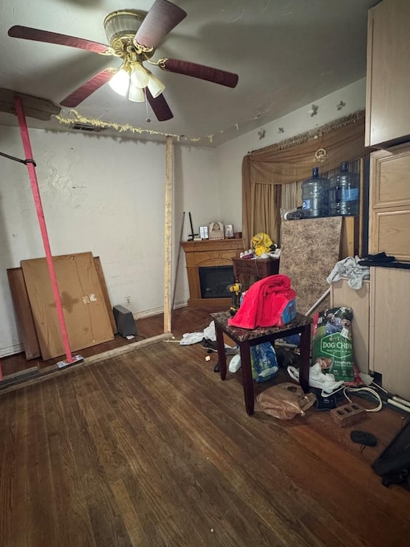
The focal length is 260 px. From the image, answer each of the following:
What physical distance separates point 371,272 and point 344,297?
0.34m

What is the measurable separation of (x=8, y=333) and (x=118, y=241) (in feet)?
5.54

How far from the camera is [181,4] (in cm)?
156

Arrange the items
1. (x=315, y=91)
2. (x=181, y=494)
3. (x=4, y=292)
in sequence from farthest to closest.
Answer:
(x=4, y=292) → (x=315, y=91) → (x=181, y=494)

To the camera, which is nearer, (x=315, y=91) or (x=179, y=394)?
(x=179, y=394)

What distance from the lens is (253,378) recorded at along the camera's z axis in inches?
83.2

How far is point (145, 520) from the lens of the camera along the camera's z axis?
122cm

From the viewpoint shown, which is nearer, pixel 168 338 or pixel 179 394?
pixel 179 394

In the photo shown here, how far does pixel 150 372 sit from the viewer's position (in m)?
2.49

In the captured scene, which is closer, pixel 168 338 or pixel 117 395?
pixel 117 395

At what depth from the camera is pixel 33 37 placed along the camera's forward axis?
4.65ft

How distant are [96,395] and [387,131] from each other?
2.87 m

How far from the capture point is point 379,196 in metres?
1.76

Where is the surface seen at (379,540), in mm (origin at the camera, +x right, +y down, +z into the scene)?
(713, 1090, 1007)

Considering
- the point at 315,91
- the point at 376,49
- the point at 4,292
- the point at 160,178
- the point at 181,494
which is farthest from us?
the point at 160,178

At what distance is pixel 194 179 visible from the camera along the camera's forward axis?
432cm

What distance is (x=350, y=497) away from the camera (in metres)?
1.18

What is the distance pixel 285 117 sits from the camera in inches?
124

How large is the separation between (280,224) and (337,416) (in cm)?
237

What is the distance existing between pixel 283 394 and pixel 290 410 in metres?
0.13

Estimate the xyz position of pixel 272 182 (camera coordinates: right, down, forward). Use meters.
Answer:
(0.88, -1.17, 3.32)

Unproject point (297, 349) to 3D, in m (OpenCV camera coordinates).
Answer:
(0.91, 0.75, 2.49)

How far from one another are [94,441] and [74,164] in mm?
3135
